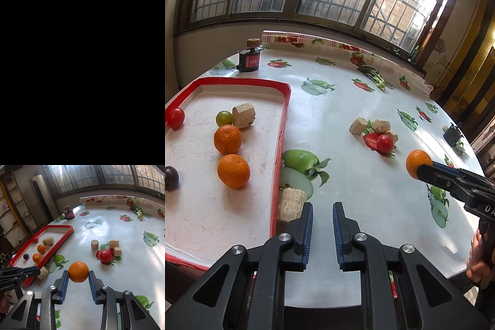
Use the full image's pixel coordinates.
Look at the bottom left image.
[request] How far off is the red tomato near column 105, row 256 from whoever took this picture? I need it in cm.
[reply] Somewhere near 18.9 cm.
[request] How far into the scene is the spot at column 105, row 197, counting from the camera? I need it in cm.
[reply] Approximately 47.2 cm.
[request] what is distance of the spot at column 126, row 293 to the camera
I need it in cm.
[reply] It's about 6.3 cm away.
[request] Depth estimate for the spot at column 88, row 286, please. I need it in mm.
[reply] Somewhere near 167 mm.
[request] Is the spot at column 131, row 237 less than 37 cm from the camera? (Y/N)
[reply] Y
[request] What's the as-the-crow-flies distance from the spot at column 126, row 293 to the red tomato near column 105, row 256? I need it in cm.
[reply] 12.9 cm
